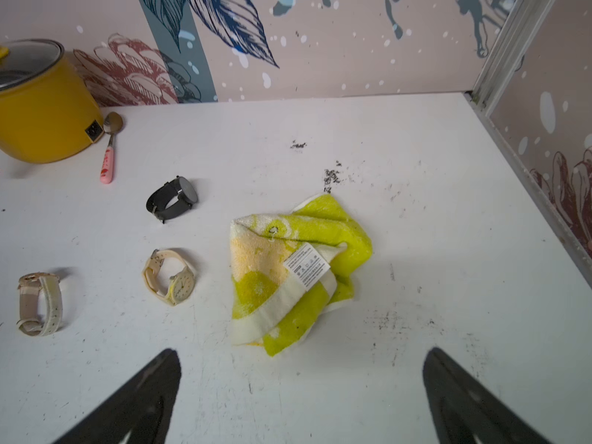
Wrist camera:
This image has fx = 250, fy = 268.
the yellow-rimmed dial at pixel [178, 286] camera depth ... 11.0 in
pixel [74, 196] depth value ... 15.6 in
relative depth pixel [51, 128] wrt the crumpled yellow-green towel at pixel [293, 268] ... 7.1 in
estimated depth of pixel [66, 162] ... 17.4 in
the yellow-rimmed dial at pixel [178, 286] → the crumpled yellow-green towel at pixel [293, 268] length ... 5.6 in
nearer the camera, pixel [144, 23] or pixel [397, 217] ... Pixel [397, 217]
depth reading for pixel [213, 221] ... 14.0 in
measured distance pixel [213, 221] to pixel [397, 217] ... 10.2 in
